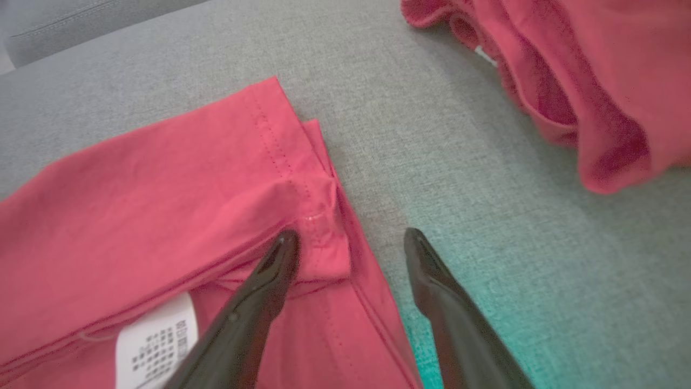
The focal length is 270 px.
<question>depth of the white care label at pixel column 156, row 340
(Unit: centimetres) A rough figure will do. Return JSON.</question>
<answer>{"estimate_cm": 8}</answer>
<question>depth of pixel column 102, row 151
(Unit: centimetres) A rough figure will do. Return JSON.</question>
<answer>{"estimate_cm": 11}</answer>
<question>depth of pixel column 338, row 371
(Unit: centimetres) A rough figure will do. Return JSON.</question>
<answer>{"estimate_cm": 9}</answer>
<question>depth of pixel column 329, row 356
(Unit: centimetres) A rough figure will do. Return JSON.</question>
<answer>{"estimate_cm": 9}</answer>
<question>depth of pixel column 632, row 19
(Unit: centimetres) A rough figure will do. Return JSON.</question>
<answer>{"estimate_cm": 10}</answer>
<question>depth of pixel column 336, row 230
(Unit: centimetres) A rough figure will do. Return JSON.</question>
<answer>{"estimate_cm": 10}</answer>
